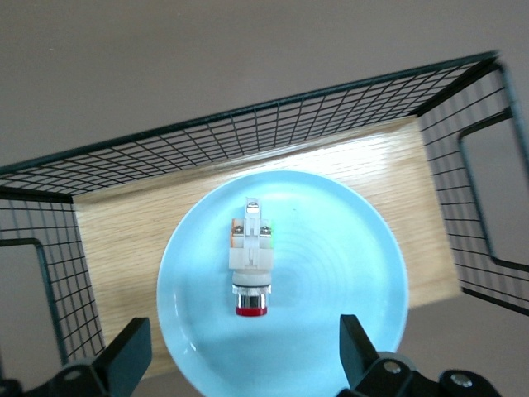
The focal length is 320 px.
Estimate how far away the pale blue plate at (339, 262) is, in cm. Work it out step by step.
Physical size ≈ 18.4 cm
Opposite edges: (158, 283), (407, 283)
Size in the image = 407 − 158 = 249 px
Depth = focal length × physical size / size in the image = 320 × 18.4 / 249 = 23.6 cm
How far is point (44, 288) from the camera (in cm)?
40.8
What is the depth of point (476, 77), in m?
0.216
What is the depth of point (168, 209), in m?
0.260
